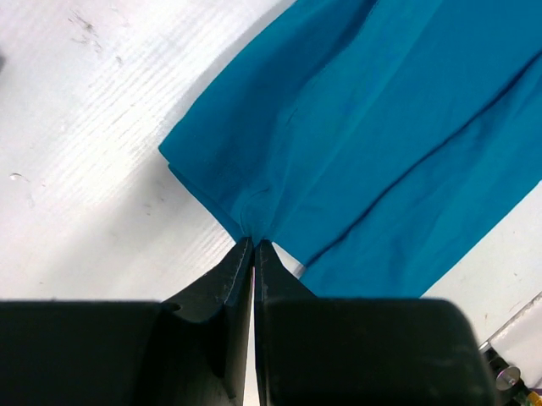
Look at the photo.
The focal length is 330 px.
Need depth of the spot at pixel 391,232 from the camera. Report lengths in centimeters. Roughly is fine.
25 centimeters
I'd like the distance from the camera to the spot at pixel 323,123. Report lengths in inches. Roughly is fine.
8 inches
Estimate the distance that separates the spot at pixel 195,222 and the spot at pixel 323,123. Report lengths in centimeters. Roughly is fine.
11 centimeters
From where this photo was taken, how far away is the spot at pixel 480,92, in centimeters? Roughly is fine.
23 centimeters
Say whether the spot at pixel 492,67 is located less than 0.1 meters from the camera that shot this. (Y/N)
N
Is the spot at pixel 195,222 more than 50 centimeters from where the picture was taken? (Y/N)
N
